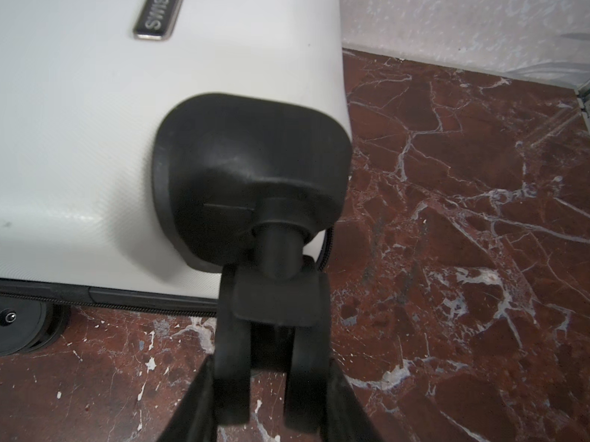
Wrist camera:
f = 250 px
Depth comparison of the spot at (14, 278) and the black twin caster wheel at (305, 357): the farther is the spot at (14, 278).
Depth comparison of the spot at (394, 343) and the spot at (194, 34): the farther is the spot at (394, 343).
Depth comparison of the spot at (12, 326) and the spot at (489, 100): the farther is the spot at (489, 100).
Depth comparison of the spot at (475, 47) and the spot at (403, 127): the farther is the spot at (475, 47).
The 3D distance between the black twin caster wheel at (305, 357) and the spot at (403, 127) comes to 387 mm.
